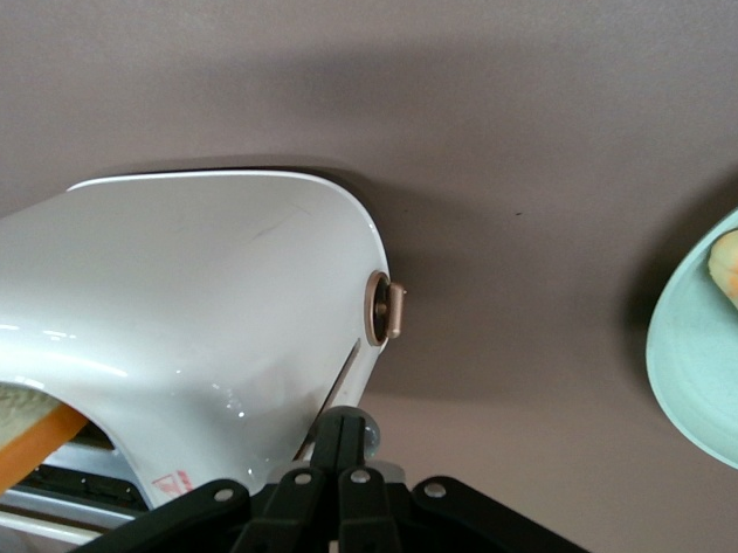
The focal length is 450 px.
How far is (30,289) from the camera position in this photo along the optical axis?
0.521 feet

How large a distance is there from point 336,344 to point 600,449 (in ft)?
0.728

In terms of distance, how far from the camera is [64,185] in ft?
1.031

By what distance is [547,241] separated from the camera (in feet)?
0.790

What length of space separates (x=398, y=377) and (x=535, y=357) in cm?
9.4

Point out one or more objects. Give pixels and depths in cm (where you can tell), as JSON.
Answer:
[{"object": "round tan knob", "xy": [385, 311], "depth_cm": 23.8}, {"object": "grey toaster button", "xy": [371, 434]}]

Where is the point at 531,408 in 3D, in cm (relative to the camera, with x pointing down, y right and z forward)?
(8.9, 10.9, 29.9)

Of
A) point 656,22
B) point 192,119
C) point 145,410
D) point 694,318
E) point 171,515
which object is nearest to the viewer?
point 171,515

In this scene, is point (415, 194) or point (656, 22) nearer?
point (656, 22)

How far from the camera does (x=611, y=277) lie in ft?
0.789

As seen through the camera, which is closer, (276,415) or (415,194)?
(276,415)

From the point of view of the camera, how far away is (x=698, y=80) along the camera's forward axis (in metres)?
0.189

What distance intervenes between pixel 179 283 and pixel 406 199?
13.7 cm

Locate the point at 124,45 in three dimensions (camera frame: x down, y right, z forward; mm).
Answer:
(-130, -137, 252)

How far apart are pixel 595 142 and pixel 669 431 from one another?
0.194 meters

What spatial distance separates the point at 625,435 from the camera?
289mm

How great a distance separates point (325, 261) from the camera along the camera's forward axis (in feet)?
0.650

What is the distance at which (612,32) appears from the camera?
0.189m
